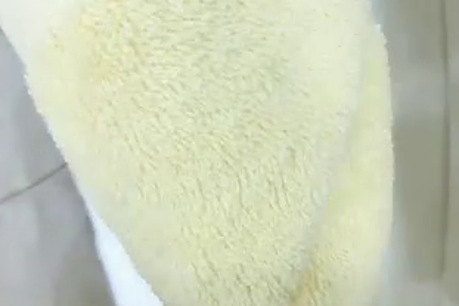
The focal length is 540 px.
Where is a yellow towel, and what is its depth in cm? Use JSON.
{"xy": [207, 117], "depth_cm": 9.3}
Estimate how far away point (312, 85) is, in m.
0.094
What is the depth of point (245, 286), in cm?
9.9
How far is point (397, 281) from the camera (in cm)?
30.7
